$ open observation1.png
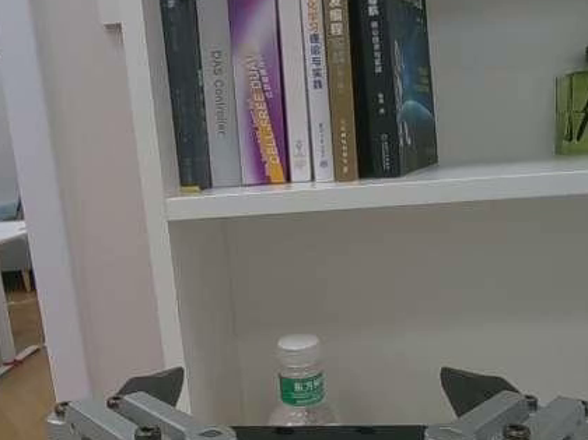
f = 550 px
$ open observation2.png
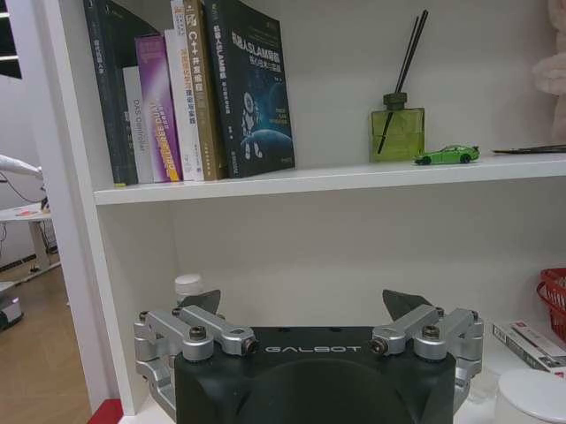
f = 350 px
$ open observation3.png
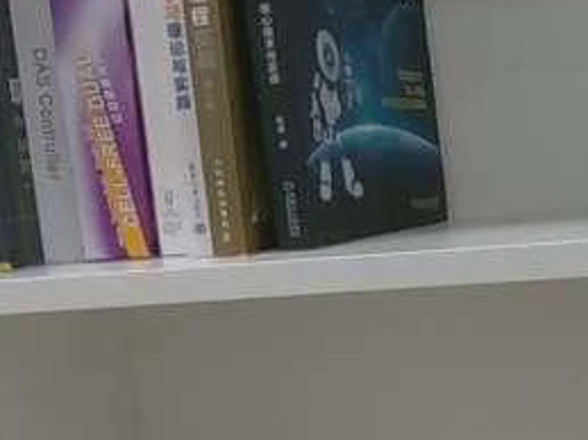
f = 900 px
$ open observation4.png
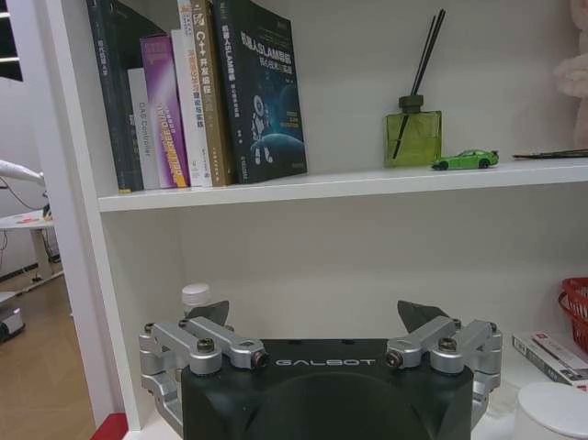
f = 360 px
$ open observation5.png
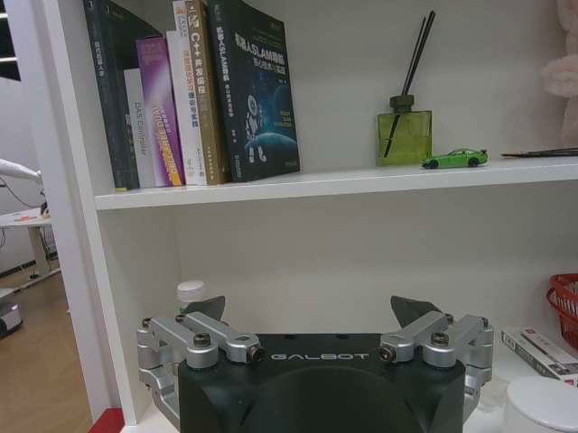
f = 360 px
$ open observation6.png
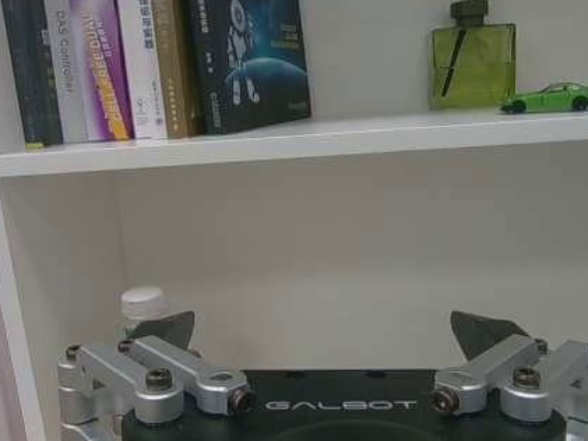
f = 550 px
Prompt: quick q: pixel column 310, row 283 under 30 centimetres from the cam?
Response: No.

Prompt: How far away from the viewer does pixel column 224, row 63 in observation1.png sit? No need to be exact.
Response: 50 centimetres.

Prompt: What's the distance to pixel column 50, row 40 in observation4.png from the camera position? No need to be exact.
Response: 57 centimetres.

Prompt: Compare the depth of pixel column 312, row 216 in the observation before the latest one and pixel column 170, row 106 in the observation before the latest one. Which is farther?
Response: Pixel column 312, row 216 in the observation before the latest one.

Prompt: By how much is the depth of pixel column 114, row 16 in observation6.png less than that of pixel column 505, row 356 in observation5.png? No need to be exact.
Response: 14 centimetres.

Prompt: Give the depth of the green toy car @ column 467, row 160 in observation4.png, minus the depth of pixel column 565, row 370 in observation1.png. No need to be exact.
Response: -23 centimetres.

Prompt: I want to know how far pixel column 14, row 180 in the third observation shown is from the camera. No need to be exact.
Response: 55 centimetres.

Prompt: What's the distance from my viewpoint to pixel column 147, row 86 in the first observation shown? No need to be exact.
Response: 43 centimetres.

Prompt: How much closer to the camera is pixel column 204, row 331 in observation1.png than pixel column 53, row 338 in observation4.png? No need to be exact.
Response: 191 centimetres.

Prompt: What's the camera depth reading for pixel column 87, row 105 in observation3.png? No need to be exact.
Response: 53 centimetres.

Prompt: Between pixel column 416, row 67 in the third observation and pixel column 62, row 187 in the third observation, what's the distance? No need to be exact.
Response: 25 centimetres.

